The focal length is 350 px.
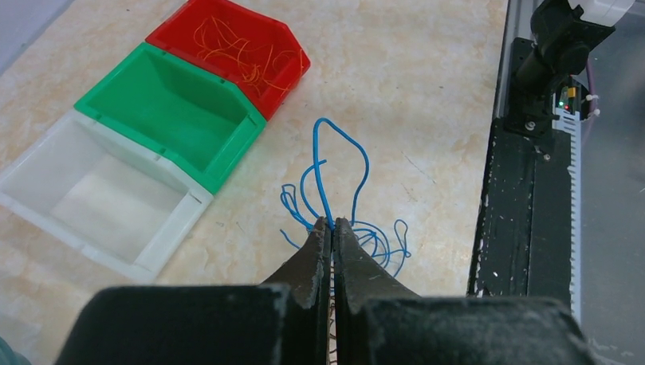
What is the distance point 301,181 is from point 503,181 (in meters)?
0.279

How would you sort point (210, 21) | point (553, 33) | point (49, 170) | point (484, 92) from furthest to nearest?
point (484, 92)
point (210, 21)
point (553, 33)
point (49, 170)

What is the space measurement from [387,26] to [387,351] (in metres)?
0.633

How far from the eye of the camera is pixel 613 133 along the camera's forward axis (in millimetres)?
510

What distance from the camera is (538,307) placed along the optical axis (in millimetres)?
31

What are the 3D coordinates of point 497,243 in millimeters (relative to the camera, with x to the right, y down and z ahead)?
(225, 78, 432)

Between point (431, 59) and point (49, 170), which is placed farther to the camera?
point (431, 59)

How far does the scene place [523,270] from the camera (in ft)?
1.368

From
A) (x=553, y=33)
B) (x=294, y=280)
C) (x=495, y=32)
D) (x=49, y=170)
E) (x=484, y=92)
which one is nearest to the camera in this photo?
(x=294, y=280)

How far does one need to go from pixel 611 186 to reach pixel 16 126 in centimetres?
83.0

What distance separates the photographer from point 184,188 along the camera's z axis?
40.6 centimetres

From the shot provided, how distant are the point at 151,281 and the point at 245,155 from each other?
0.192 m

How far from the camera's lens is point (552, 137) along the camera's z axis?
496mm

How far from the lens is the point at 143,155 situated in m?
0.377

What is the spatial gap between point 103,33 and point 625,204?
81.9 cm

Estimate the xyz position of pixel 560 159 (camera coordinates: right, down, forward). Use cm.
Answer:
(34.4, -3.3, 48.2)

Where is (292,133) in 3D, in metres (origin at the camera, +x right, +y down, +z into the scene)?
(-0.042, -0.069, 0.490)

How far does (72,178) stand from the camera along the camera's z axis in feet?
1.409

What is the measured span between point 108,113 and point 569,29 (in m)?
0.575

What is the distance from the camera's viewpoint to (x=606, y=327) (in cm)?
39.1

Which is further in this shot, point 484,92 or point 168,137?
point 484,92

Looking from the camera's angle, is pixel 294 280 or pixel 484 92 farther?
pixel 484 92

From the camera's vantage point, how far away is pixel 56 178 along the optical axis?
0.409 metres
